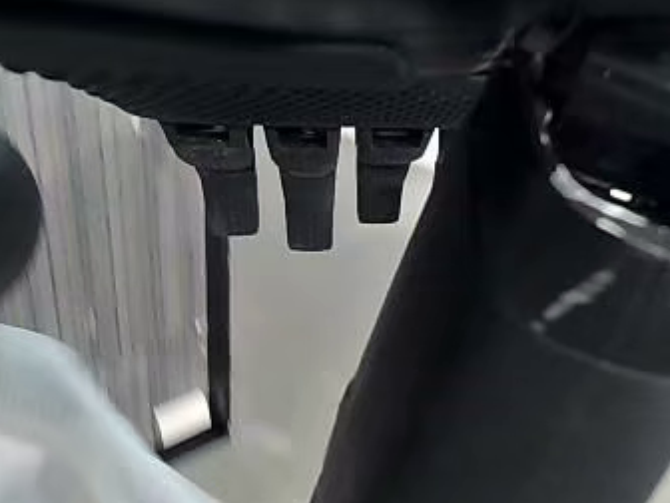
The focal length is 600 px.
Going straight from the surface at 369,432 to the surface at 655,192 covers 4.3 cm.
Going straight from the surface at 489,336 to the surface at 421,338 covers 1.0 cm.
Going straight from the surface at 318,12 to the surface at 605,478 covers 5.6 cm.
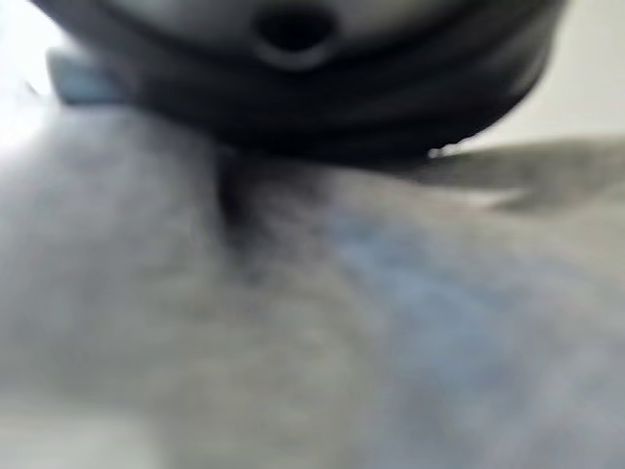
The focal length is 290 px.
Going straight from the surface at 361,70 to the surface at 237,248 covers 5.2 cm.
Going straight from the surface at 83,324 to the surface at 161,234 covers 2.4 cm.
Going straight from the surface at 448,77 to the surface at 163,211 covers 7.8 cm.
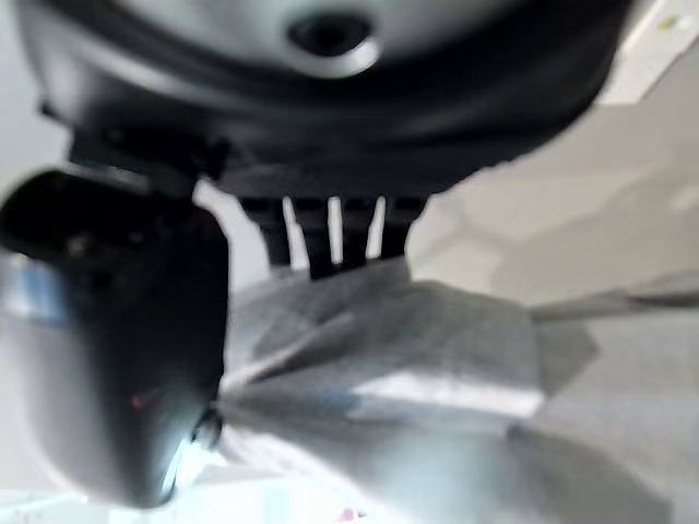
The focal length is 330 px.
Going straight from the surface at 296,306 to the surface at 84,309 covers 6.9 cm.
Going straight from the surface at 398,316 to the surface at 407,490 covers 4.9 cm.
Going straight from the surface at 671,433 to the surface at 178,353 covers 15.1 cm.
